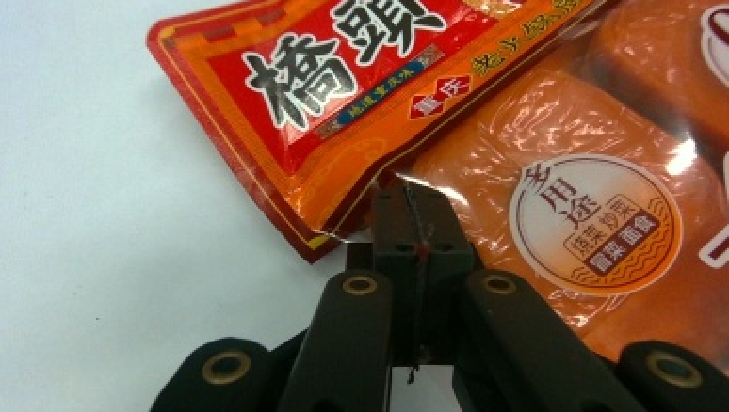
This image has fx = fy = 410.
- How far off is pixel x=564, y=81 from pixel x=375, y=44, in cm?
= 6
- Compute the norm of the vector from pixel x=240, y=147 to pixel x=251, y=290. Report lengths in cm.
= 4
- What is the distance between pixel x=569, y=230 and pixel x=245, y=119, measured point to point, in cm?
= 9
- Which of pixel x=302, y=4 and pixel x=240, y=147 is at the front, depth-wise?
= pixel x=240, y=147
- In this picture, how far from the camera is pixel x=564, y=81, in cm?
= 12
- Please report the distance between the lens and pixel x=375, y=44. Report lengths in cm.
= 12
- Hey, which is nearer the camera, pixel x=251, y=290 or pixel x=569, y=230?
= pixel x=569, y=230
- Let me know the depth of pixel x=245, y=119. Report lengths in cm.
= 11
